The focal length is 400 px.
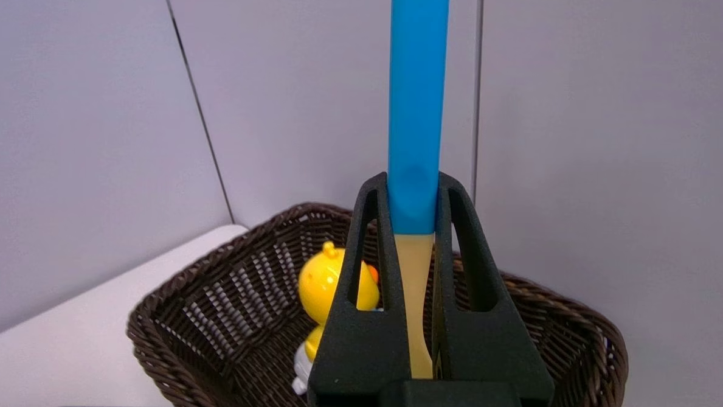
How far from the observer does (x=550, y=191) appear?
0.774 feet

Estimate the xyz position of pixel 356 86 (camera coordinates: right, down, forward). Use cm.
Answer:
(-0.4, -9.4, 31.8)

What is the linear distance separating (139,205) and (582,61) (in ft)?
1.687

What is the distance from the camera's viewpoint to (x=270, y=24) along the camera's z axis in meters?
0.361

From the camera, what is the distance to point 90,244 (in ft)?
1.594

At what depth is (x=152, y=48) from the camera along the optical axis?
1.562 feet

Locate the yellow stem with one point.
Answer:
(415, 283)

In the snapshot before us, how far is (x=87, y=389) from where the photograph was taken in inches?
14.24

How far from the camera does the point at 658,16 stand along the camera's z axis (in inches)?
6.57

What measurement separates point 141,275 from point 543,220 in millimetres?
485

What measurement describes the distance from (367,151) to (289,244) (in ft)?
0.411

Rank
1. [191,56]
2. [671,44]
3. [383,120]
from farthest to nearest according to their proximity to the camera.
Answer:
[191,56] → [383,120] → [671,44]

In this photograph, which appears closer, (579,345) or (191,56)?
(579,345)

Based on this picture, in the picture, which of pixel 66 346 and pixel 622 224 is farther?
pixel 66 346

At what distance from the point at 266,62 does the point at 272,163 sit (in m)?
0.120

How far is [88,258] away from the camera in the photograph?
19.28 inches

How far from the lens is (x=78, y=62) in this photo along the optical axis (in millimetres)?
430

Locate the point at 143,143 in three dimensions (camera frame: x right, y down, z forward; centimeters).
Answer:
(-27.2, -7.5, 49.7)
